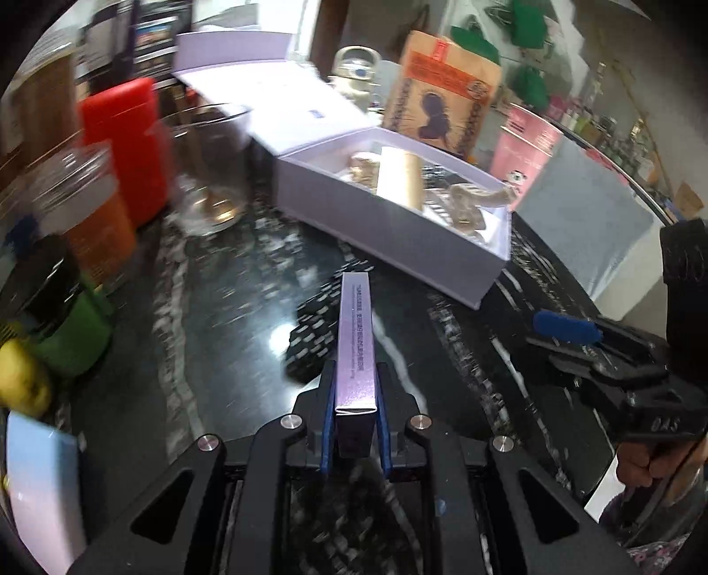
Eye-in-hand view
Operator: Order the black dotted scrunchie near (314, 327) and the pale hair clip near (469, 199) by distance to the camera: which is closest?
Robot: The black dotted scrunchie
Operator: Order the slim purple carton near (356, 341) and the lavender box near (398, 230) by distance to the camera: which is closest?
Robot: The slim purple carton
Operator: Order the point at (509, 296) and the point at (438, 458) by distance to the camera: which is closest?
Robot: The point at (438, 458)
